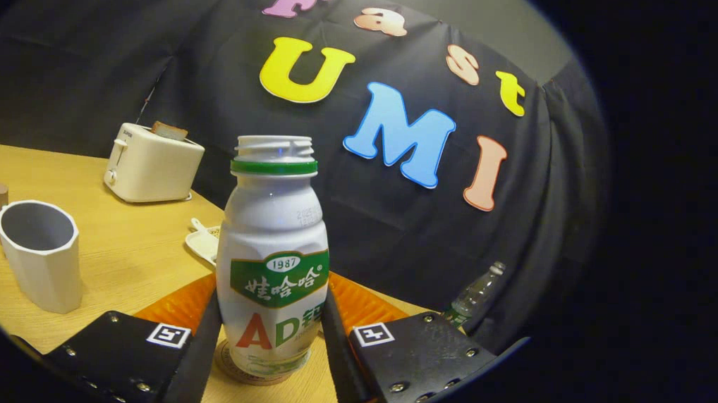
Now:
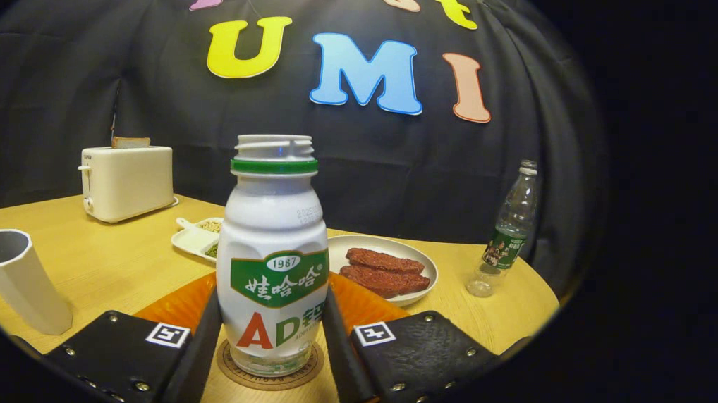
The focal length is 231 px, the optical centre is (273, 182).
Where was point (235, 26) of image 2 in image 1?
[300, 46]
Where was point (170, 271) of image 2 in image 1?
[178, 268]
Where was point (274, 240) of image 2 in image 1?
moved
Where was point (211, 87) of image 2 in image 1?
[255, 98]
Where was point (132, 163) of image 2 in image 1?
[166, 153]
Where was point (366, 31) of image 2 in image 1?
[418, 93]
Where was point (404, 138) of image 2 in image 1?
[410, 206]
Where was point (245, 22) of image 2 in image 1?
[310, 45]
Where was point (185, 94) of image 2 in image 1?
[231, 97]
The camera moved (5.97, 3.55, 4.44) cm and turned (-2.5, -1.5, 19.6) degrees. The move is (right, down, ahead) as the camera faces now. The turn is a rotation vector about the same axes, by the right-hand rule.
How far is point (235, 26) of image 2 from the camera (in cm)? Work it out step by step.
In image 1: (300, 46)
Lens distortion: too large to triangulate
Depth by eye ≈ 60.2 cm
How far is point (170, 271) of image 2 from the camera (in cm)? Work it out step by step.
In image 1: (178, 268)
Lens distortion: too large to triangulate
Depth by eye ≈ 26.2 cm
